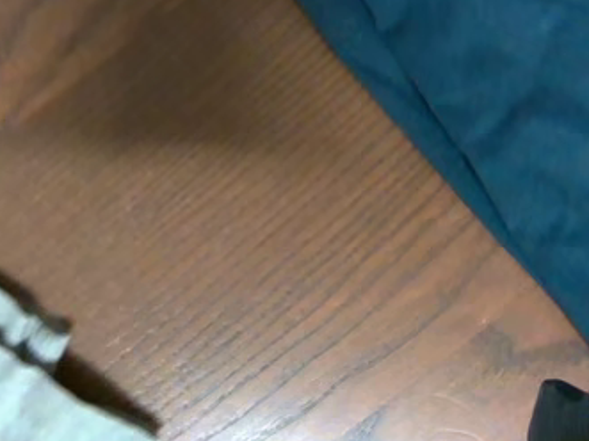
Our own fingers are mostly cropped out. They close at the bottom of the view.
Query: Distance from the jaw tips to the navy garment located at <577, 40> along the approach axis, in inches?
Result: Approx. 6.6in.
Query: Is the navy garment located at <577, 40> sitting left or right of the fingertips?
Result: Right.
